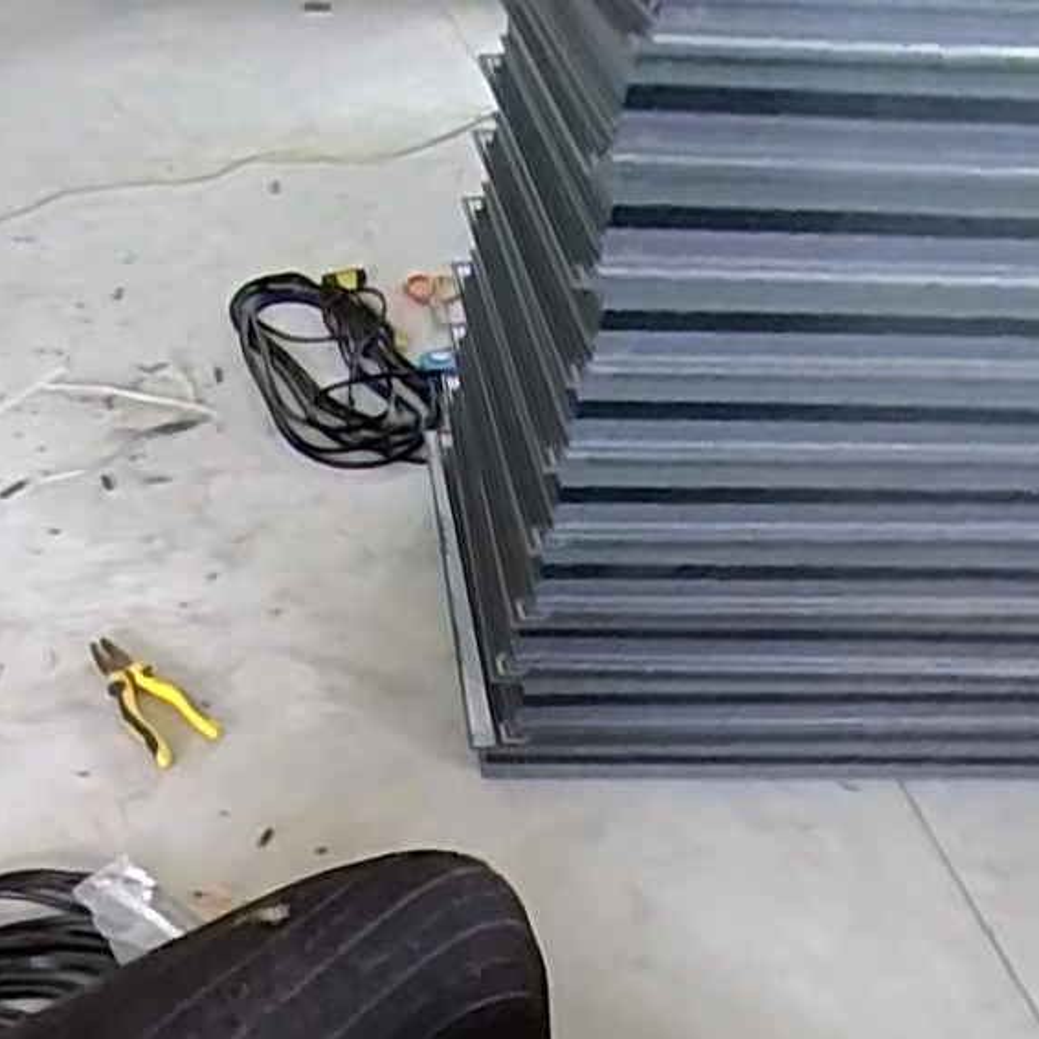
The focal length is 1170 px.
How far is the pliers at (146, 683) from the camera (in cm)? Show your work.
Edge pixels: (89, 643), (174, 761)
Physical span across the view ≈ 15.6 cm
Span in pixels = √((174 − 89)² + (761 − 643)²) = 145 px
Distance = focal length × physical span / span in pixels = 1170 × 15.6 / 145 = 125.9 cm
